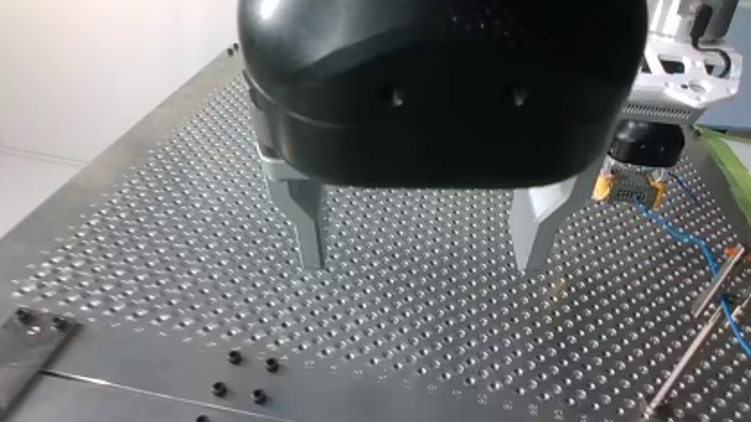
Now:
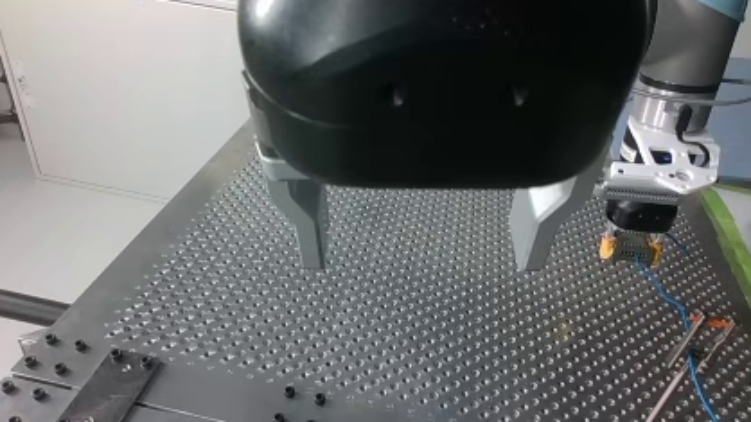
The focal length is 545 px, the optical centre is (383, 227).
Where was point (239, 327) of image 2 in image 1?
[178, 284]
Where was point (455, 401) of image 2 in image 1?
[436, 365]
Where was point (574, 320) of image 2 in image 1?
[574, 274]
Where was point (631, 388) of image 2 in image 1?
[643, 349]
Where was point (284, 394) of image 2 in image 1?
[228, 359]
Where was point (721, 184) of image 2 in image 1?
[730, 135]
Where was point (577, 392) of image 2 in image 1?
[580, 354]
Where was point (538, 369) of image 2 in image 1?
[533, 328]
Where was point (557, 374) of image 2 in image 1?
[556, 334]
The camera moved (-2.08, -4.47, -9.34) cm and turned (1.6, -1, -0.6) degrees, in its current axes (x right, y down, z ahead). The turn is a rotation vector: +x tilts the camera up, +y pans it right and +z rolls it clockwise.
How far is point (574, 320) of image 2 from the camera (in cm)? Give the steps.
Same point in image 1: (574, 274)
Lens distortion: small
Without the rotation = (574, 274) rotated by (-1.6, 1, 0.6) degrees = (585, 292)
Shift in y = 292 - 320 = -28 px
Pixels from centre = 292 - 227 = 65 px
Depth = (focal length * move down - pixels from centre * move ahead) / shift = (545 * (-4.47) - 65 * (-9.34)) / (-28) = (-2436.15 - (-607.1)) / (-28) = -1829.05 / (-28) = 65.3 cm
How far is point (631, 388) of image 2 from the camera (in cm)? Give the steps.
Same point in image 1: (643, 349)
Lens distortion: small
Without the rotation = (643, 349) rotated by (-1.6, 1, 0.6) degrees = (655, 369)
Shift in x = 655 - 631 = 24 px
Pixels from centre = 655 - 383 = 272 px
Depth = (focal length * move right - pixels from centre * move ahead) / shift = (545 * (-2.08) - 272 * (-9.34)) / 24 = (-1133.6 - (-2540.48)) / 24 = 1406.88 / 24 = 58.6 cm
